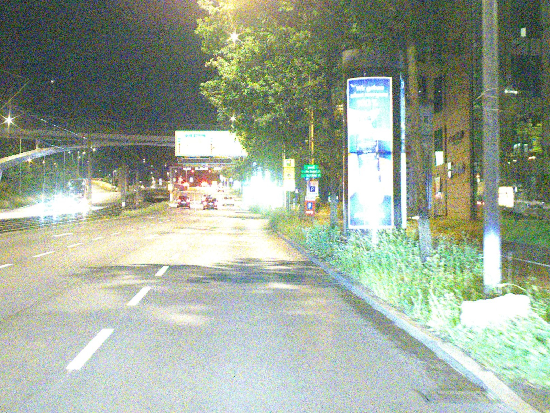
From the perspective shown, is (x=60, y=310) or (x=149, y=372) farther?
(x=60, y=310)

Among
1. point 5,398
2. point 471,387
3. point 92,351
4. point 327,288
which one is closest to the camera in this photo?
point 5,398

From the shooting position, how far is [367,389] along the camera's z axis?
30.6 ft

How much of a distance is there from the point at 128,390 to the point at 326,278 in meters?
13.0

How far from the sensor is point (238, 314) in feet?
48.5

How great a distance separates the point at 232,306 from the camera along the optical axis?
1590 centimetres

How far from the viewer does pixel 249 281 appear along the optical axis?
20491mm

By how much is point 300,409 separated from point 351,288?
10974mm

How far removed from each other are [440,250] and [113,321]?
6697mm

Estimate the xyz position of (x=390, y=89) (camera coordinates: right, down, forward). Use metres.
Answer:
(2.62, -2.64, 26.84)

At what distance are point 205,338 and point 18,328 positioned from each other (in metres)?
2.14

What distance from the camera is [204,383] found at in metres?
9.36

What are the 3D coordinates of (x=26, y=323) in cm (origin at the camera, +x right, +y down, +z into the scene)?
(-283, 132, 1336)

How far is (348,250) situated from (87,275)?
6383 millimetres

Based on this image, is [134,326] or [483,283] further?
[483,283]

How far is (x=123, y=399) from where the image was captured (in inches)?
340

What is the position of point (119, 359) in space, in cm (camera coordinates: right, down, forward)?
(-140, 137, 1059)

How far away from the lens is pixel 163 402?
848cm

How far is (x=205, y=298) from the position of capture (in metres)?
17.1

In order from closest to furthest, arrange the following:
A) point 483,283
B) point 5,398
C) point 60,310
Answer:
point 5,398 < point 60,310 < point 483,283

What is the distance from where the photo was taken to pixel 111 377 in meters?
9.63

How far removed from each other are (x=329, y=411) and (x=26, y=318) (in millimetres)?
6411

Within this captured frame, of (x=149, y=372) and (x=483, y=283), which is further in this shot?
(x=483, y=283)
